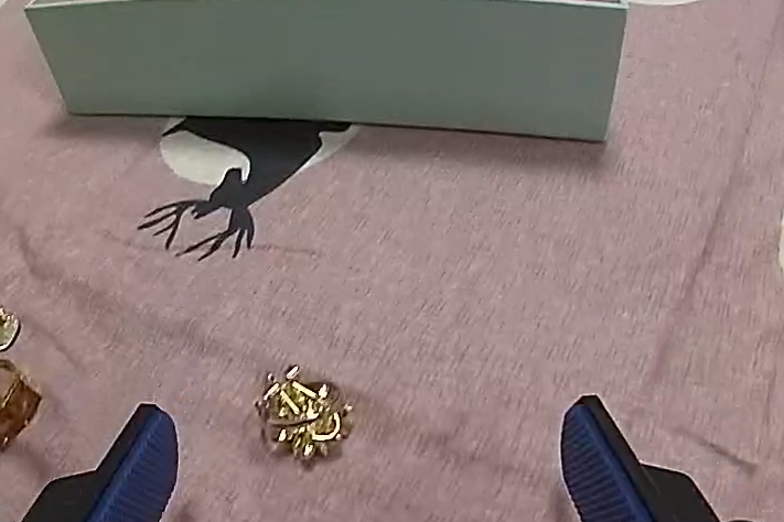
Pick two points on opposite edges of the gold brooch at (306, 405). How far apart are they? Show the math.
Real span ≈ 1.7 cm
Opposite edges: (285, 451), (319, 381)
Span in pixels = √((319 - 285)² + (451 - 381)²) = 78 px
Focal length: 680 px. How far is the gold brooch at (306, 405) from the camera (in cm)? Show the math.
Depth = focal length · real span / span in pixels = 680 · 1.7 / 78 = 14.8 cm
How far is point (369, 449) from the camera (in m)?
0.14
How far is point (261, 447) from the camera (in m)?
0.14
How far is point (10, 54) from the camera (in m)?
0.26
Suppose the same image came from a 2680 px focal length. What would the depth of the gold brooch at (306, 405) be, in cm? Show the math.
Depth = focal length · real span / span in pixels = 2680 · 1.7 / 78 = 58.4 cm
